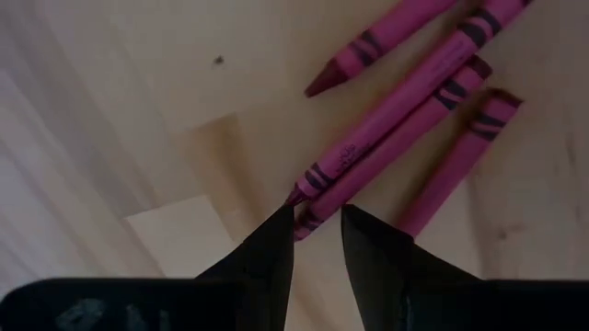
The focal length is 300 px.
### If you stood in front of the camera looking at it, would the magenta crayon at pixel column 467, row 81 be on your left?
Yes.

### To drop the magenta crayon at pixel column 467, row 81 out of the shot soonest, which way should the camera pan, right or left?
Left.

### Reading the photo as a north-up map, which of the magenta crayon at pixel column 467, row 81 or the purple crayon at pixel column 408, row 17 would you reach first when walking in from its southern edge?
The magenta crayon.

